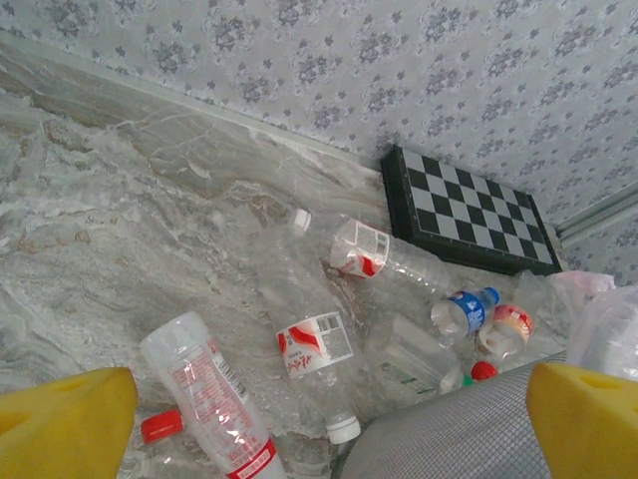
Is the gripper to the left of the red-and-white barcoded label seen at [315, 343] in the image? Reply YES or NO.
NO

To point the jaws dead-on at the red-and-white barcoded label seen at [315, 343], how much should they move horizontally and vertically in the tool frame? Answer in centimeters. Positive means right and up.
(-1.2, -18.2)

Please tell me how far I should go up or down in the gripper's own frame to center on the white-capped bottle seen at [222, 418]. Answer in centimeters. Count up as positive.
-19.4

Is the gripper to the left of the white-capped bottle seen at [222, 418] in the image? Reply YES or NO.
NO

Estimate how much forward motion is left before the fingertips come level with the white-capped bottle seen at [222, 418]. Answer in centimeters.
15.2

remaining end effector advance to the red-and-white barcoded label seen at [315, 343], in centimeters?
23.0

